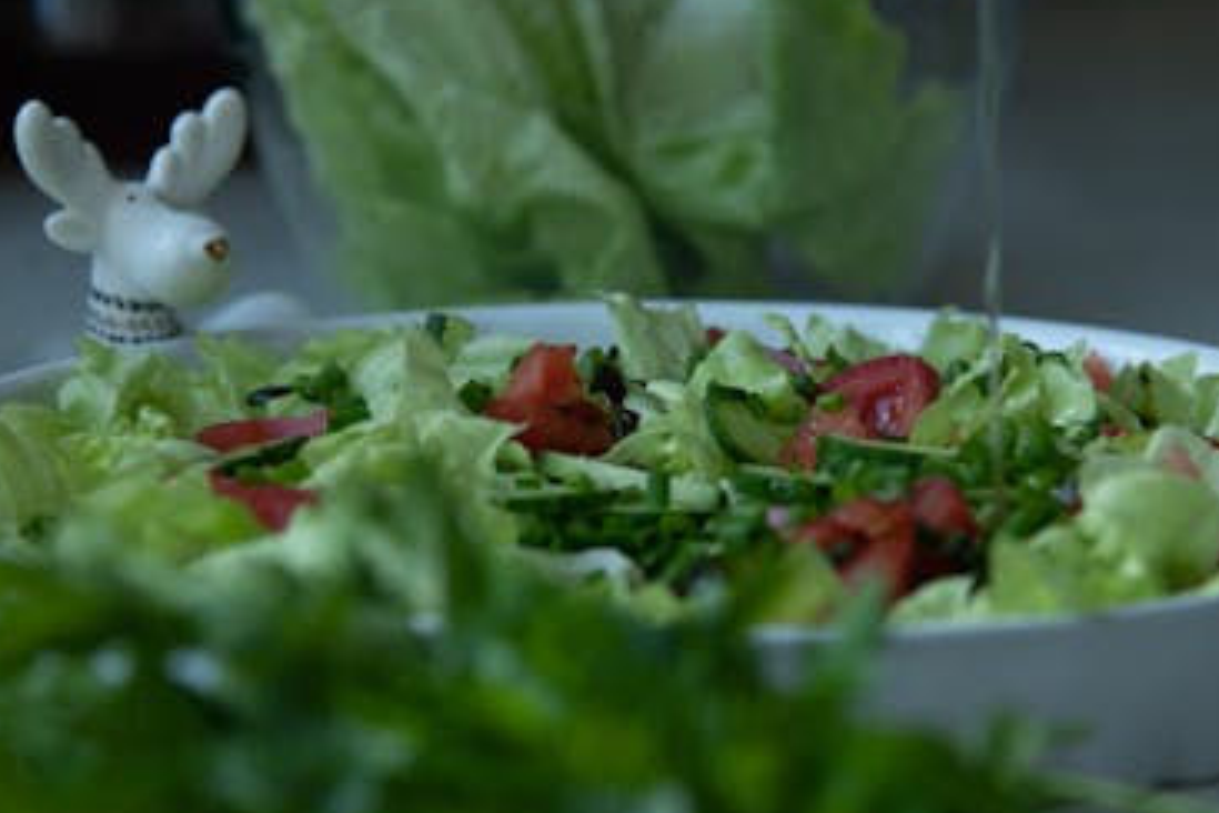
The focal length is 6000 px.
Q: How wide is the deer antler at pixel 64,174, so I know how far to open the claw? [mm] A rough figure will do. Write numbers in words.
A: Fourteen millimetres
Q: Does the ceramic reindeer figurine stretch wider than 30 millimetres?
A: Yes
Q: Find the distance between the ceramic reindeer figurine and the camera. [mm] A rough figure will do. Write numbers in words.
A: One thousand one hundred seventy-one millimetres
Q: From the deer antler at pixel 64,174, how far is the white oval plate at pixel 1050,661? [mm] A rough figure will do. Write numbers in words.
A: Two hundred sixty-five millimetres
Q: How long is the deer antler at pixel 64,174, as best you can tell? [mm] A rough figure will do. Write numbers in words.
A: Thirty millimetres
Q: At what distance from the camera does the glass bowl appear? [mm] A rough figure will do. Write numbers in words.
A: One thousand three hundred seven millimetres
